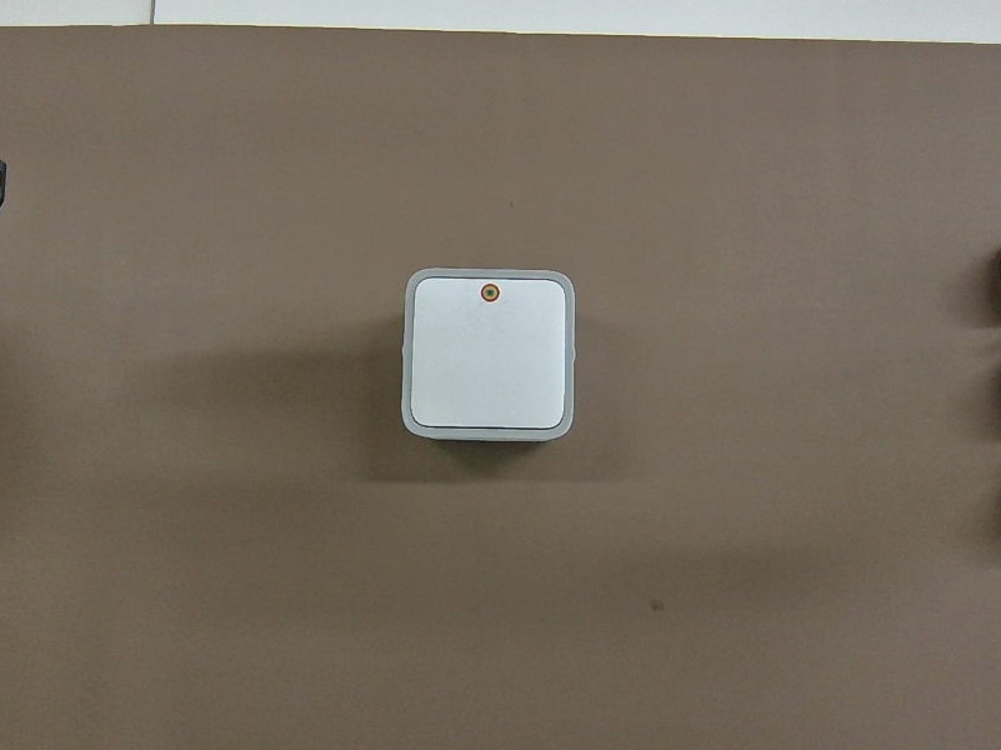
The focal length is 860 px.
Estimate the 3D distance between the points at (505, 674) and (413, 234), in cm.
45.6
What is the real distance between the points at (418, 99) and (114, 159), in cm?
32.6
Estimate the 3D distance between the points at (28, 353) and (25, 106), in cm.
27.2
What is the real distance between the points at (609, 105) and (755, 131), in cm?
16.0
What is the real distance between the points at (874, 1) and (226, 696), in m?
0.997
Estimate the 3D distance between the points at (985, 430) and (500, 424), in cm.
51.5
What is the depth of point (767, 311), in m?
0.892
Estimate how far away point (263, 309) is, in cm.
88.7
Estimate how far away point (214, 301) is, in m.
0.888
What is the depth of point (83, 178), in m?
0.899
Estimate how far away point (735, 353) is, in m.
0.887
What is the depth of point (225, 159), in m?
0.904
